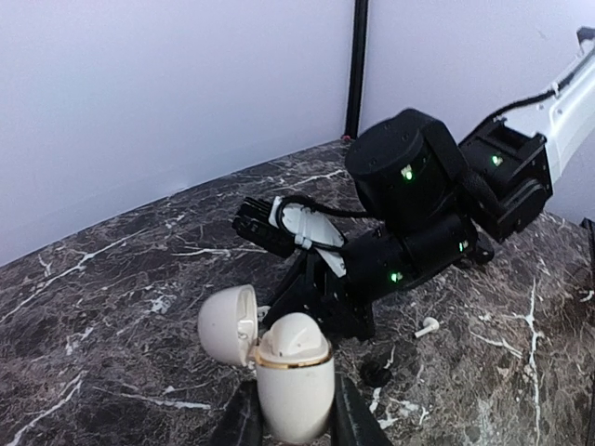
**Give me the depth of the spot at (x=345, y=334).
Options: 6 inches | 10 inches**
10 inches

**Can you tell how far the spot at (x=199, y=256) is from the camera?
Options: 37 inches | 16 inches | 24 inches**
16 inches

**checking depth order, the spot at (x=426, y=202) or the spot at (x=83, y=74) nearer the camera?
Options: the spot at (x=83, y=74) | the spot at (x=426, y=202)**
the spot at (x=426, y=202)

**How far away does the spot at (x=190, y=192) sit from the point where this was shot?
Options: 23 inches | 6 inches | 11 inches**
23 inches

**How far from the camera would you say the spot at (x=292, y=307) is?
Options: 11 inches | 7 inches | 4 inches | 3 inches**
11 inches

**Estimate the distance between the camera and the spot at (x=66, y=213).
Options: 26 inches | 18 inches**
18 inches

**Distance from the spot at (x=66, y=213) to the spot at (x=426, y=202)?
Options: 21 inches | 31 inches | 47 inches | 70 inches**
21 inches

